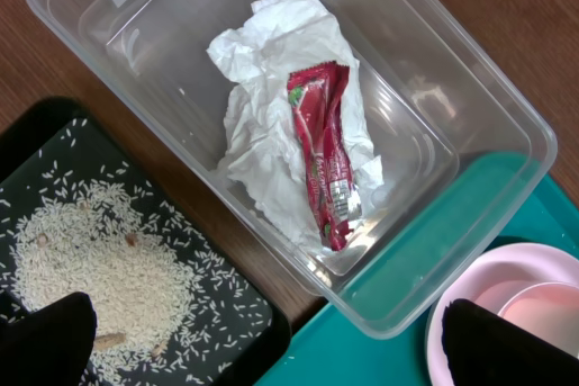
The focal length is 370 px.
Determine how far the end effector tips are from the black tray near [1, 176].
306 mm
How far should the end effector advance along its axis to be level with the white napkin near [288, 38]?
242 mm
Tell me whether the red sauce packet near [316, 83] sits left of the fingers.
no
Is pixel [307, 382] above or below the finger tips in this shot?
below
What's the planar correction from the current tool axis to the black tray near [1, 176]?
224 mm left / 54 mm down
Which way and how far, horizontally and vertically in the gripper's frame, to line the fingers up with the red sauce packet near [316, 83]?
34 mm right / 20 mm up
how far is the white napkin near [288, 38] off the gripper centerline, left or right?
14 mm right
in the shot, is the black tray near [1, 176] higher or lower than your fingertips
higher
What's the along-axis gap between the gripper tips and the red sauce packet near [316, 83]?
206 mm
